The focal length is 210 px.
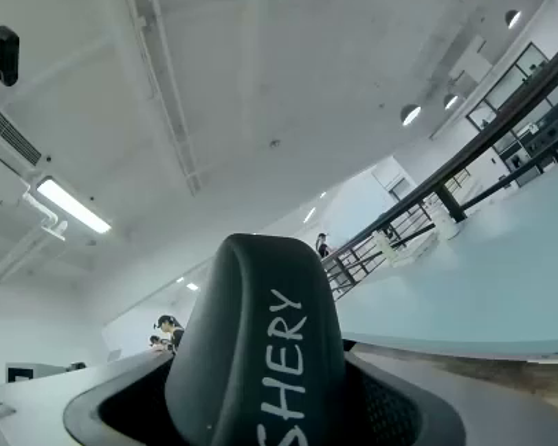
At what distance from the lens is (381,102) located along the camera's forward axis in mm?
4736

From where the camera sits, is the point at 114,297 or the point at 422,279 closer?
the point at 422,279

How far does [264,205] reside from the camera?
13.738 ft

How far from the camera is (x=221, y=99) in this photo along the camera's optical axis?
2.848 metres

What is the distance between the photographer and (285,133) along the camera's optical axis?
433.7 centimetres

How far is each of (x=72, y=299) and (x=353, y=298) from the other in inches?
179.56

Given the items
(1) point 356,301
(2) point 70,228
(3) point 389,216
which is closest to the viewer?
(1) point 356,301

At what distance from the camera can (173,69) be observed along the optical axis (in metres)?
2.063

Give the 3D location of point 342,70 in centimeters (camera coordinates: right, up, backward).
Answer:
(124.1, 288.8, -352.1)

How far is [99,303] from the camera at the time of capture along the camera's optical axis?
2.955 m

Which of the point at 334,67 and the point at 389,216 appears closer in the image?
the point at 389,216

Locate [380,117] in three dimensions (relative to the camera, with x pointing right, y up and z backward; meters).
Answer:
(2.708, 2.854, -5.162)

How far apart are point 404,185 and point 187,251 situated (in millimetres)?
6268

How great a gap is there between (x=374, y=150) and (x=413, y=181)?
5.226 feet

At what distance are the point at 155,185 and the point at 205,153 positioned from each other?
3.334 ft

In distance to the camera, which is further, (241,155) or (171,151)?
(241,155)

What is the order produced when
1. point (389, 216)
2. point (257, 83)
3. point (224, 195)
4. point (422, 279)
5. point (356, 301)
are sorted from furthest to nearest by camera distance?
point (224, 195) → point (257, 83) → point (389, 216) → point (356, 301) → point (422, 279)

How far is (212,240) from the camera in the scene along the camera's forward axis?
3.808 metres

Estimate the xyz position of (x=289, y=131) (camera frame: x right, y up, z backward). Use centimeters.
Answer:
(24.0, 196.3, -433.3)

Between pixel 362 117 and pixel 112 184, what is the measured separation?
5535mm

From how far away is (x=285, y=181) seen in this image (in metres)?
4.362

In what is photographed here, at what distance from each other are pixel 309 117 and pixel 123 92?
3494 millimetres

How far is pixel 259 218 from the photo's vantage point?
4.113m
